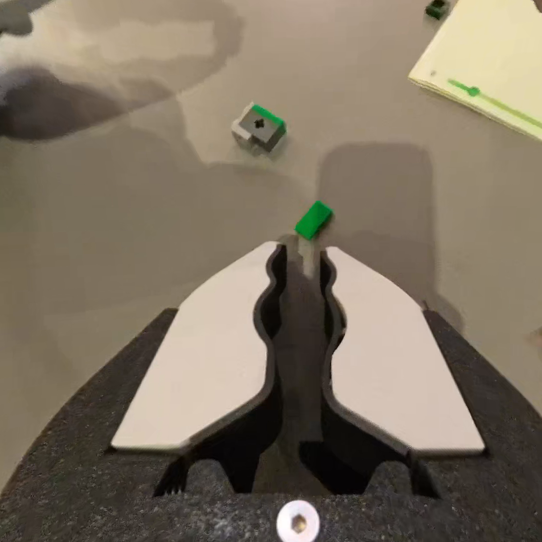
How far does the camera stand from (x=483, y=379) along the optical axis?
72mm

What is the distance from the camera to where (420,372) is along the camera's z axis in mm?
74

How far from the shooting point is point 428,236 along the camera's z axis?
0.141 m

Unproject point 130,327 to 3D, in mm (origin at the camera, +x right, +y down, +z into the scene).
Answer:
(-59, 24, 159)

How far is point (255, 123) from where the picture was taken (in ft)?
0.521

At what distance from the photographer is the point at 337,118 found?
0.522ft

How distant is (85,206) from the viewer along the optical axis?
17.6cm

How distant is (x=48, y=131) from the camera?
18.8 cm

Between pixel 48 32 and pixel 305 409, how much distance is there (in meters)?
0.229

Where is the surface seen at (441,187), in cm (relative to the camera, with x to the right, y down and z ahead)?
(7.2, -3.5, 14.3)

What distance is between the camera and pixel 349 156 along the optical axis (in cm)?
15.5

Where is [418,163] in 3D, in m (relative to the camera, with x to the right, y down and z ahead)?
(0.063, -0.046, 0.147)

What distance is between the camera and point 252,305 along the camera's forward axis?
0.315 ft

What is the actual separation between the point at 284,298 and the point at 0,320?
0.422ft

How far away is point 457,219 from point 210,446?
12.6 cm
